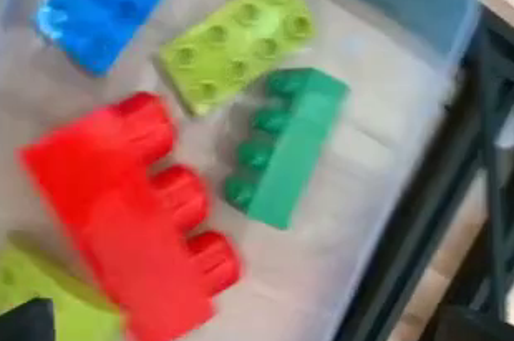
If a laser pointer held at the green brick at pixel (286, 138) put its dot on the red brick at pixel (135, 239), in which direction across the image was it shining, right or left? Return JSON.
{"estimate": "left"}

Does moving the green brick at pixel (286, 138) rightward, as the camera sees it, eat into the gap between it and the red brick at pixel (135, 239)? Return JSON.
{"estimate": "no"}

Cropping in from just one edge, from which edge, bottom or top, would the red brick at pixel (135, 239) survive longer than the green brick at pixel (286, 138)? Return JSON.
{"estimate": "top"}

